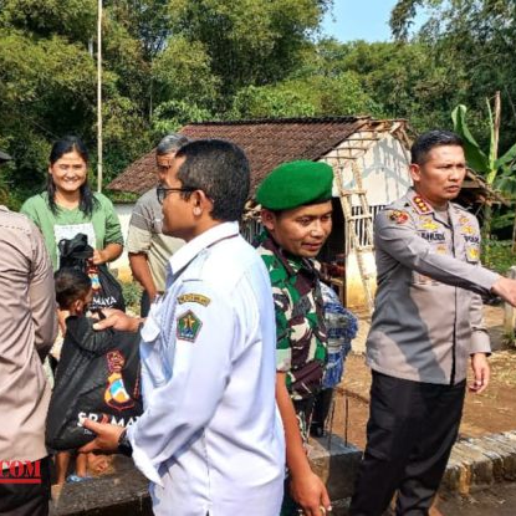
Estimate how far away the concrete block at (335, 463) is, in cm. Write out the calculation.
Opposite edges: (334, 434), (334, 500)
True size ≈ 33.9 cm
Apparent size = 500 − 434 = 66 px
Focal length ≈ 650 px
Distance = focal length × true size / apparent size = 650 × 33.9 / 66 = 333.9 cm
